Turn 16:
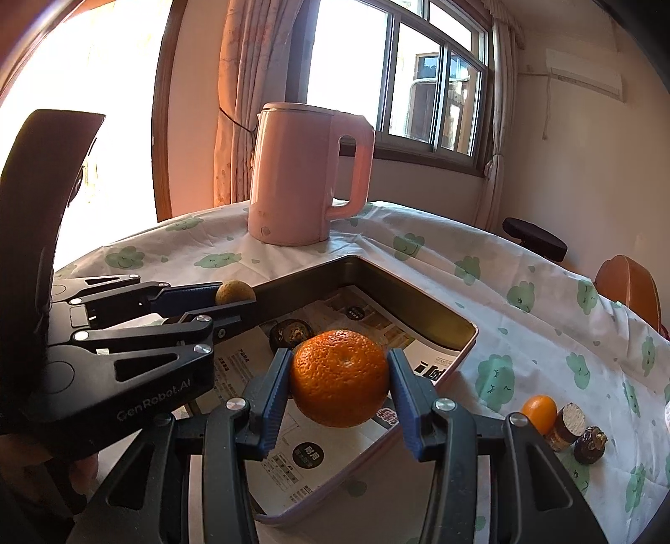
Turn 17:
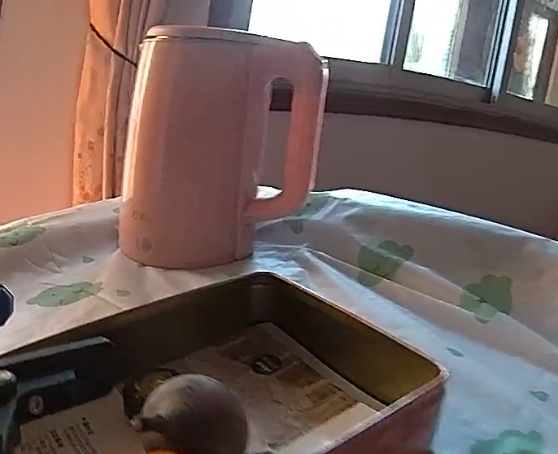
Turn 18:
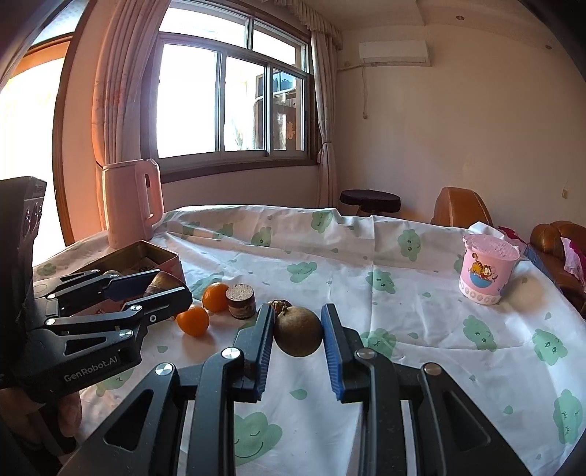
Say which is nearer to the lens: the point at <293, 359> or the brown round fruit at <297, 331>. brown round fruit at <297, 331>
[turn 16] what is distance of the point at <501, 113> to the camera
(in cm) 142.2
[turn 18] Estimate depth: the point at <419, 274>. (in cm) 33.3
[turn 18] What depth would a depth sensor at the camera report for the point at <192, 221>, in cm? 50.4
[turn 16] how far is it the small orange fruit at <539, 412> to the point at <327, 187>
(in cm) 37.8
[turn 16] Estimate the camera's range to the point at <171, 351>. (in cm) 7.9
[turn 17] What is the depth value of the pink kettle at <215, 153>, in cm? 43.6
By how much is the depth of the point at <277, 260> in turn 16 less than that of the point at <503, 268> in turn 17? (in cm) 5.1
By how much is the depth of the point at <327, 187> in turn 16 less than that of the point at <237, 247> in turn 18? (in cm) 6.4
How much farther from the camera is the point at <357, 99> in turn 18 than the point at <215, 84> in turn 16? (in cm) 142.1
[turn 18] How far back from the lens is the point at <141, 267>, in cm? 34.8
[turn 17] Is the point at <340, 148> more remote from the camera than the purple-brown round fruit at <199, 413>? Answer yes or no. yes
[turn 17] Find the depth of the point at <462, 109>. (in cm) 158.8
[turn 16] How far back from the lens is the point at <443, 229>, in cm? 37.1
